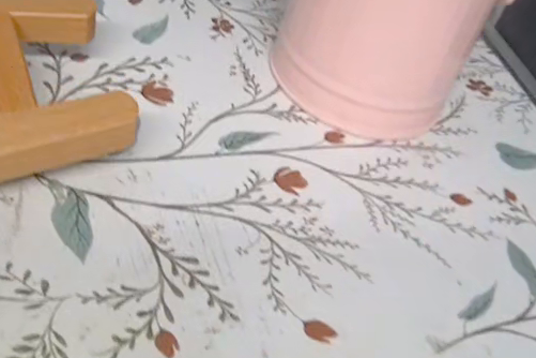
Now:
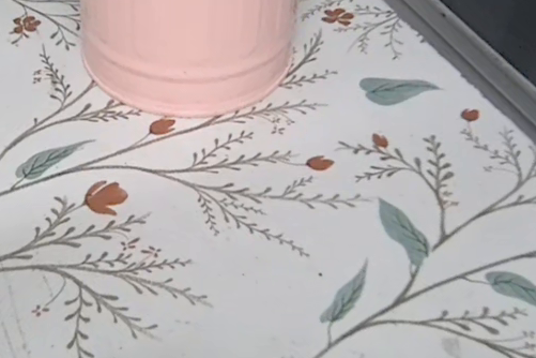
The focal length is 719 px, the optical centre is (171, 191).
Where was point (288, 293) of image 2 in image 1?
[433, 289]
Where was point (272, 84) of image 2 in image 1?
[425, 127]
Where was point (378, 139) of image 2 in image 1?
[508, 193]
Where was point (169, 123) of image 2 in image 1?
[340, 136]
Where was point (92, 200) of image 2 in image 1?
[279, 180]
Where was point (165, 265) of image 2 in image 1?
[337, 243]
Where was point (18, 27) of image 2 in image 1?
[215, 26]
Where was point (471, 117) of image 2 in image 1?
out of view
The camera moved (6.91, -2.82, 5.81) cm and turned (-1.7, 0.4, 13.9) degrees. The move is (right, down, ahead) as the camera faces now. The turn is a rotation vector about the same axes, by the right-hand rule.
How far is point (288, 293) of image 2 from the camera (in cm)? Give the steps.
In image 1: (433, 289)
Lens distortion: small, but non-square pixels can throw off triangulation
Depth ≈ 22.8 cm
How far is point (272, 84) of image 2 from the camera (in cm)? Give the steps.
In image 1: (425, 127)
Lens distortion: small, but non-square pixels can throw off triangulation
Depth ≈ 29.1 cm
